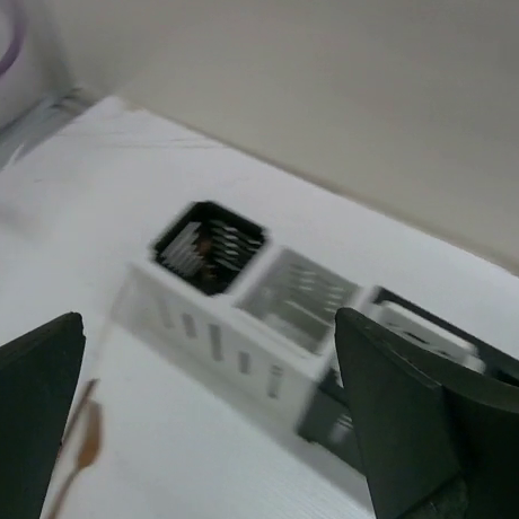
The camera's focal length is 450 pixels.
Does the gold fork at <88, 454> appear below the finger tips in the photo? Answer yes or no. Yes
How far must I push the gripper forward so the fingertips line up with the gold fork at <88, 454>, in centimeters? 4.9 cm
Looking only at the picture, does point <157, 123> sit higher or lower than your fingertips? Higher
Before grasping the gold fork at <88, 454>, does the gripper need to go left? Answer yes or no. Yes
